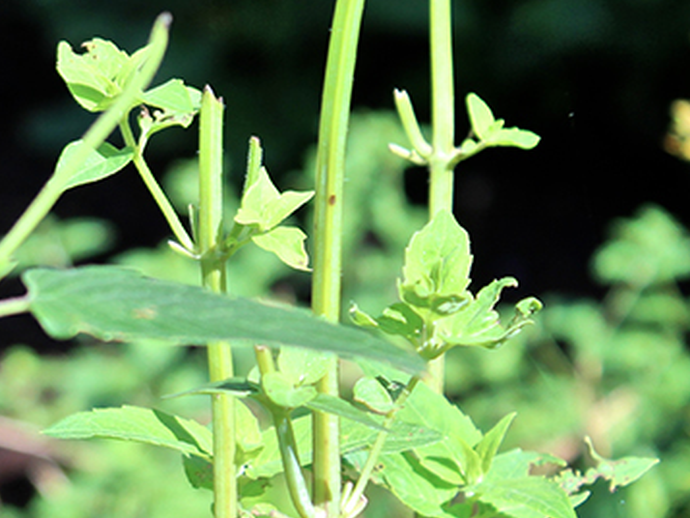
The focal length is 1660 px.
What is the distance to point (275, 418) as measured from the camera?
0.69 metres

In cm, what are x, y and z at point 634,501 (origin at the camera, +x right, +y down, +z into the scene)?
(34, 29, 210)

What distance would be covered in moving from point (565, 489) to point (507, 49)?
291cm

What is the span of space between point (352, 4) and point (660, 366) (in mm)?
1874

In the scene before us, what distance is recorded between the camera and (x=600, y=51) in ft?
12.0

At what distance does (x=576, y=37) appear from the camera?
350 centimetres

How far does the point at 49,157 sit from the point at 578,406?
1732mm

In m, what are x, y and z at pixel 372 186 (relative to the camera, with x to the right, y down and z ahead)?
(0.04, -0.11, 2.61)

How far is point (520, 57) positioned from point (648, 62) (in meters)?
0.26

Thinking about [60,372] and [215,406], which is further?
[60,372]

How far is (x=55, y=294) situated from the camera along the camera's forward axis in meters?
0.56

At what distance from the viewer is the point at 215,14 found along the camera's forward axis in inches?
146

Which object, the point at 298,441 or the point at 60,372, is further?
the point at 60,372

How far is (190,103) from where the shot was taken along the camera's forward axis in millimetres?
732

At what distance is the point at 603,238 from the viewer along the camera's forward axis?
358 cm

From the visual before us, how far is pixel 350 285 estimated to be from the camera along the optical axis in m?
2.57

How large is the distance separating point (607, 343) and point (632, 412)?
126 millimetres

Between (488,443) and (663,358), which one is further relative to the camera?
(663,358)

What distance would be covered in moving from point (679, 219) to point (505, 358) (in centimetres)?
142

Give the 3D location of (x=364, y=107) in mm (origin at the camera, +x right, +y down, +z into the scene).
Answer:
(43, -345, 3821)

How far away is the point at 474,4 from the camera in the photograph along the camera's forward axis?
12.0ft
